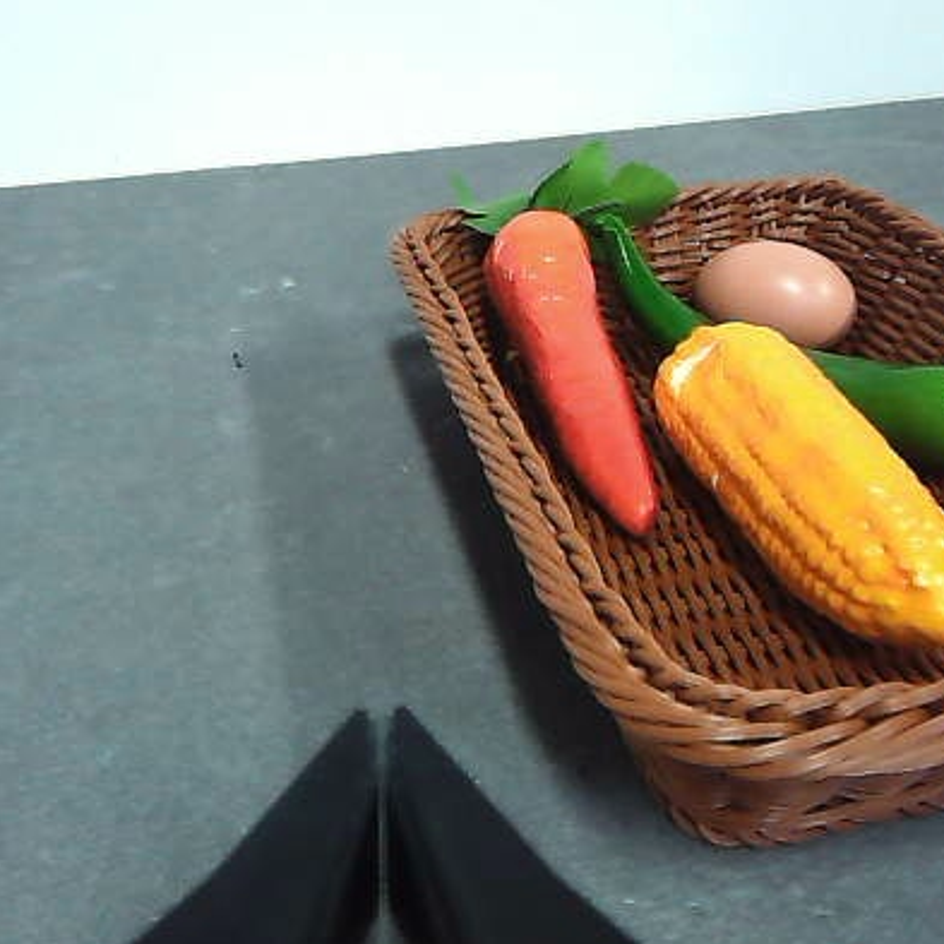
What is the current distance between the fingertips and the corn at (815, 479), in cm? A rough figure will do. 20 centimeters in a straight line.
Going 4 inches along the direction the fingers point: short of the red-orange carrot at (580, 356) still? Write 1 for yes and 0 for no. 1
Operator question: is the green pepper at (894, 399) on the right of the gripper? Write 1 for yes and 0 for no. 1
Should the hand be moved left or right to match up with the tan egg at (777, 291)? It's right for the tan egg at (777, 291).
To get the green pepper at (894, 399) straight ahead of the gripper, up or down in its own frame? For pointing at the green pepper at (894, 399), the required vertical shift in gripper coordinates is down.
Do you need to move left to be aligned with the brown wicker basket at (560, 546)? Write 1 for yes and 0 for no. 0
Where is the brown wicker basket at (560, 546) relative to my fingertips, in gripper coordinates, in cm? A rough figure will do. It's 4 centimeters right, 3 centimeters down and 12 centimeters forward in the gripper's frame.
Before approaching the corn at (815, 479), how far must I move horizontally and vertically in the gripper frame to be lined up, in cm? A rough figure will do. Aligning the claw with the corn at (815, 479) in gripper coordinates takes 11 centimeters right and 3 centimeters down.
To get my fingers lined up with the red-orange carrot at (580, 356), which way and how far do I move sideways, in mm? Probably 64 millimeters right.
